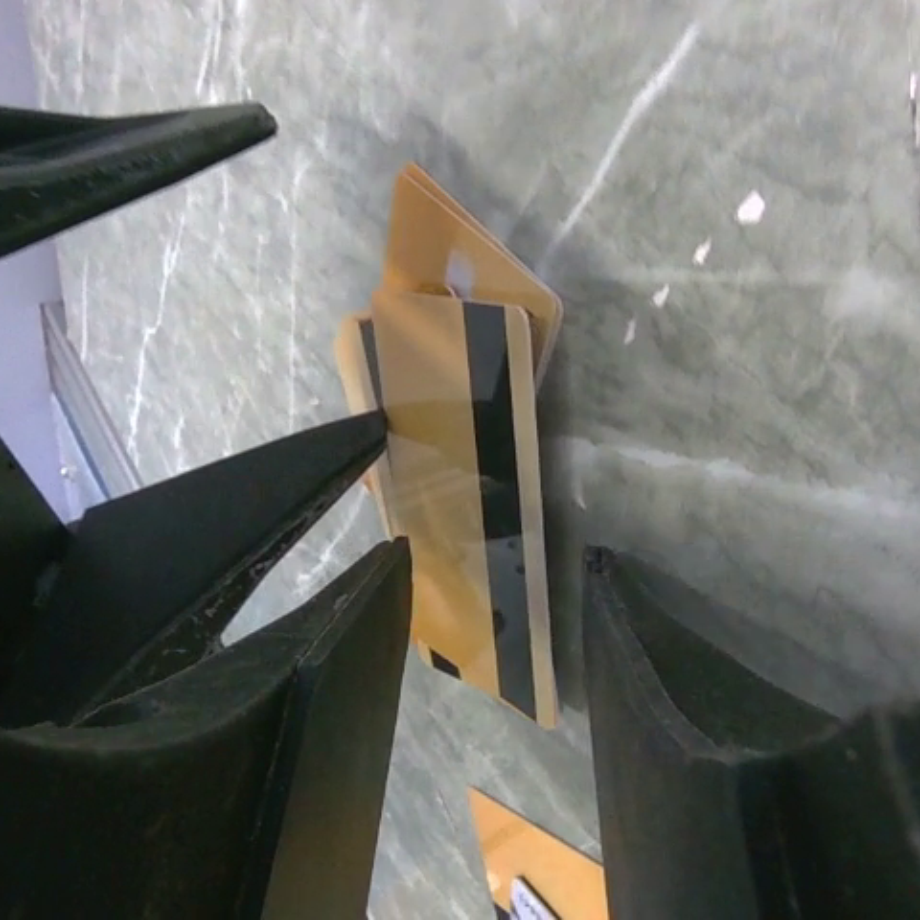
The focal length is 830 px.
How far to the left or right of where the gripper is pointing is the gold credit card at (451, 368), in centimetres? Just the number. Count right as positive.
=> -0.9
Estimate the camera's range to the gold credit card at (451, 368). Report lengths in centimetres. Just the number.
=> 16.2
